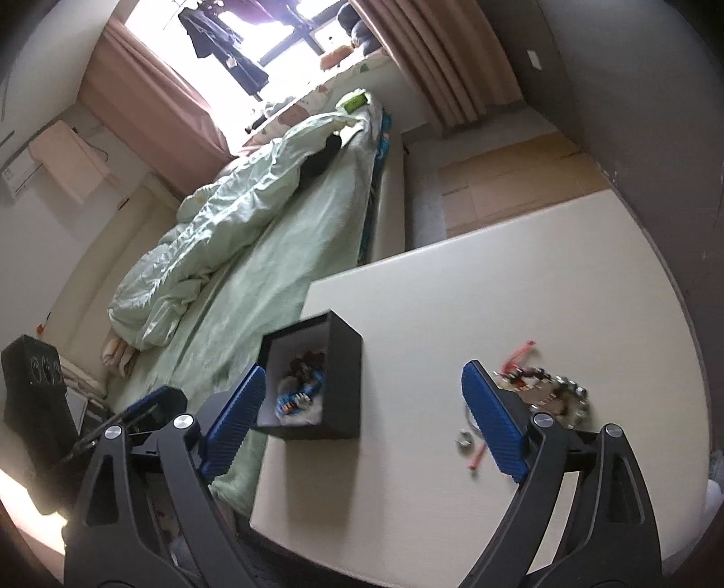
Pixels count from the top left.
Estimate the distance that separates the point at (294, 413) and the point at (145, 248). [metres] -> Around 2.319 m, point to point.
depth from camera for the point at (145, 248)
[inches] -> Looks like 69.0 in.
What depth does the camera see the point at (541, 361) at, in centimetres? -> 18.4 cm from the camera.
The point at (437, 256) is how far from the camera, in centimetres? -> Depth: 31.7 cm.
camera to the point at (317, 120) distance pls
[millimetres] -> Roughly 757 mm.
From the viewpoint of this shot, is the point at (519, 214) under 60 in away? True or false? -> true
